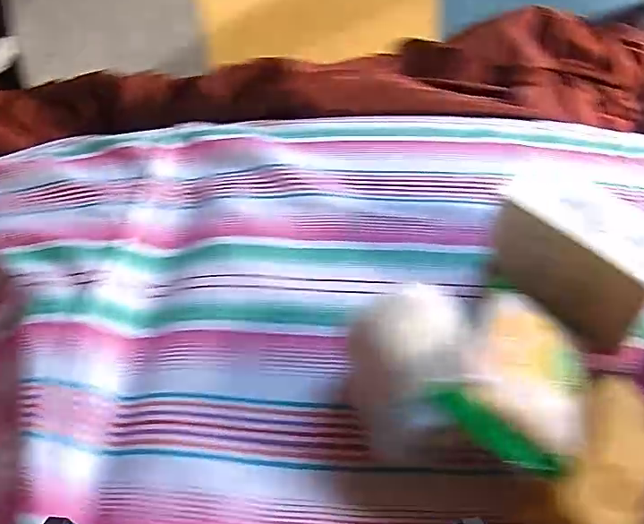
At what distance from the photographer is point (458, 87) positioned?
50.1 cm

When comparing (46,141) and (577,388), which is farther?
(46,141)

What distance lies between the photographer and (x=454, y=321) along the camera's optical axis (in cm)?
23.0

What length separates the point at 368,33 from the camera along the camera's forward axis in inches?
33.71

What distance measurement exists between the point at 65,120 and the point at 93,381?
0.378m

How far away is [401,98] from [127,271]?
0.837 feet

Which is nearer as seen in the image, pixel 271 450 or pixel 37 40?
pixel 271 450

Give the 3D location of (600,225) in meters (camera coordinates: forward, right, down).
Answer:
(0.254, 0.141, -0.024)

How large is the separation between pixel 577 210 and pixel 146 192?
0.278 metres

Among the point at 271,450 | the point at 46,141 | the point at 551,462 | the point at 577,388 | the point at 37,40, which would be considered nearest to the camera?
the point at 551,462

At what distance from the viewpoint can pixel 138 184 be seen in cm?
38.3

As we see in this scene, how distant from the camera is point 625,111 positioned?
0.541 meters

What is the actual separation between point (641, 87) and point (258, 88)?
1.479 ft

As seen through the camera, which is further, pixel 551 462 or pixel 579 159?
pixel 579 159

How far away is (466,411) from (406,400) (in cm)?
3.0

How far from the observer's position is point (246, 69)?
17.27 inches

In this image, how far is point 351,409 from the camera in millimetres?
240

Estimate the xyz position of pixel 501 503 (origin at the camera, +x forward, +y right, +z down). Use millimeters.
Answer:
(203, 77, 96)

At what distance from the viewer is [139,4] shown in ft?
2.756

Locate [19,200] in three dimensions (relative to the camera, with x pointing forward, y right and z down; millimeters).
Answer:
(396, -241, -59)

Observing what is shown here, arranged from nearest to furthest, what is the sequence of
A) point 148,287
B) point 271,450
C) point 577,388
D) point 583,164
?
point 577,388
point 271,450
point 148,287
point 583,164

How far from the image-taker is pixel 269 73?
0.430 meters

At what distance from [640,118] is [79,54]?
0.892m
